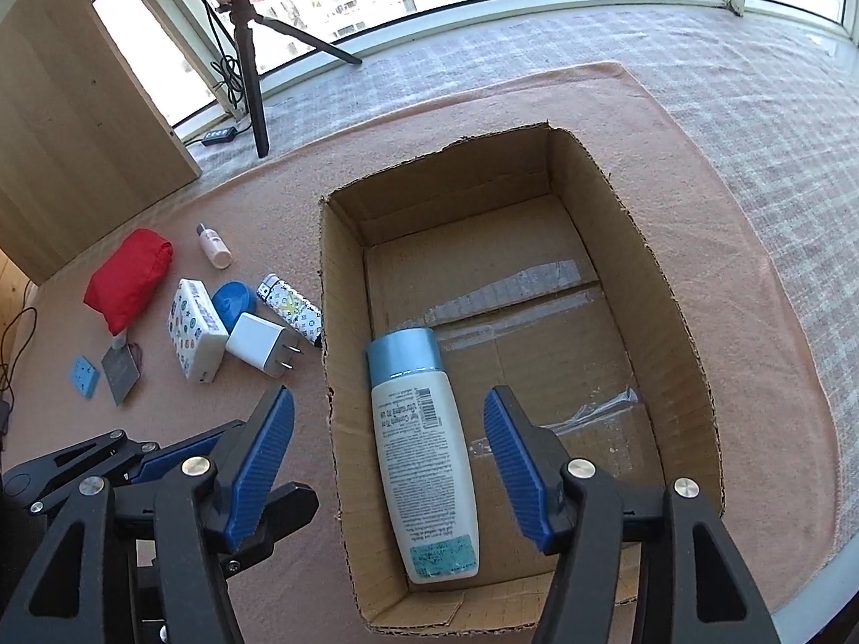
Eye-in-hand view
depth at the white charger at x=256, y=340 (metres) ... 0.261
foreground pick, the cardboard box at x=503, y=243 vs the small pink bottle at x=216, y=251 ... cardboard box
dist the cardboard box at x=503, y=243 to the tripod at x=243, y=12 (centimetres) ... 37.4
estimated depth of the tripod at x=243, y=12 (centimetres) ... 31.5
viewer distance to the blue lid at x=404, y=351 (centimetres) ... 21.1
